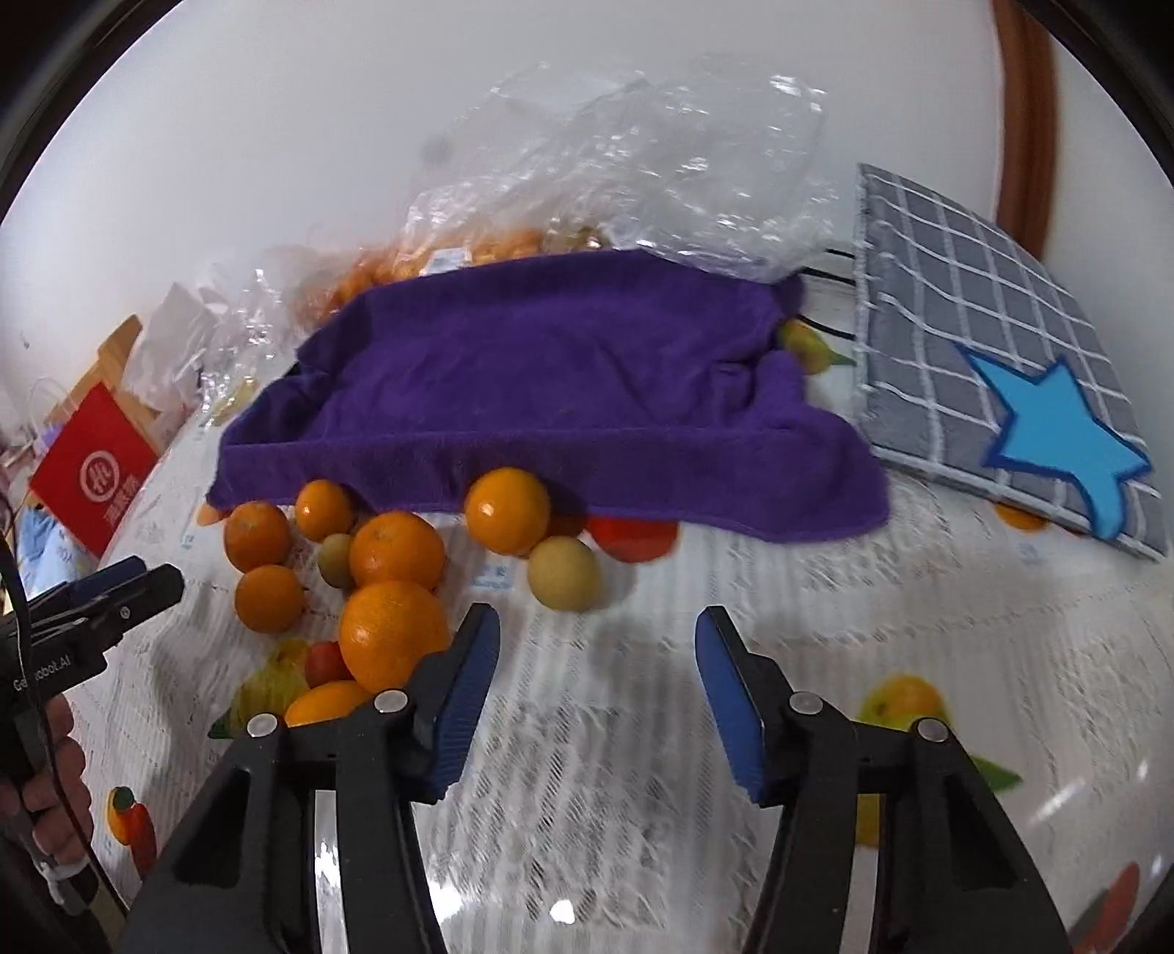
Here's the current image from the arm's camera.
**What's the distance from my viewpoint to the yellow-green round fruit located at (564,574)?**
The depth is 16 cm.

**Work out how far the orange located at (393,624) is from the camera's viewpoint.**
13 cm.

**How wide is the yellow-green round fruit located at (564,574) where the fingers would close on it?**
About 3 cm.

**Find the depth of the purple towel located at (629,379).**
The camera is 24 cm from the purple towel located at (629,379).

